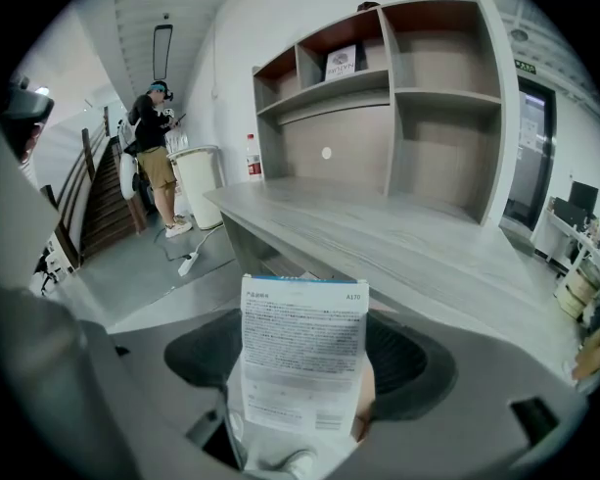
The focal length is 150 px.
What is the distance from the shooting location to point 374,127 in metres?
0.383

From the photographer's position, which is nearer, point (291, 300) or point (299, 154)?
point (291, 300)

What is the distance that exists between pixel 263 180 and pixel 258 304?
703 millimetres

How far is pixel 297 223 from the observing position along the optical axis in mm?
238

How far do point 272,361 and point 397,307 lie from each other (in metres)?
0.103

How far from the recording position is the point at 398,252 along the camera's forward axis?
15.3 centimetres

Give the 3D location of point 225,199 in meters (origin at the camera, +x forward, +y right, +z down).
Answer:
(0.449, -0.245, -0.134)

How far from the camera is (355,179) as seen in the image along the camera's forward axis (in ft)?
1.711

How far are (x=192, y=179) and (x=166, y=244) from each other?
656 millimetres

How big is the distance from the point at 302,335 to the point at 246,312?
0.128 ft

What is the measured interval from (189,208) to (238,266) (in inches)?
66.03

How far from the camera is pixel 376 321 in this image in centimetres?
6.6

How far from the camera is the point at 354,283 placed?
8.2cm

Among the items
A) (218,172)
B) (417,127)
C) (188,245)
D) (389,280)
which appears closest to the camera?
(389,280)

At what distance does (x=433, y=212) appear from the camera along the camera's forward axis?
25.1cm

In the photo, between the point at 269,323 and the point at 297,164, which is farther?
the point at 297,164

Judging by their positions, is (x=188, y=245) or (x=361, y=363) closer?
(x=361, y=363)

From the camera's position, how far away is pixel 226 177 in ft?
5.032

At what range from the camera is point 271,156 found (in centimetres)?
71.1

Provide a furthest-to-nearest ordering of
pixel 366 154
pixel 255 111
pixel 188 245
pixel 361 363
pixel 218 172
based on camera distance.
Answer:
1. pixel 218 172
2. pixel 188 245
3. pixel 255 111
4. pixel 366 154
5. pixel 361 363

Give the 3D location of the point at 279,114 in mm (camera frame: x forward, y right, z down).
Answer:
(598, -104, -622)

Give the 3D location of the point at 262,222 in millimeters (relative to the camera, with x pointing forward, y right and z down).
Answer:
(253, -65, -30)

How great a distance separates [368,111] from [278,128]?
18.94 inches
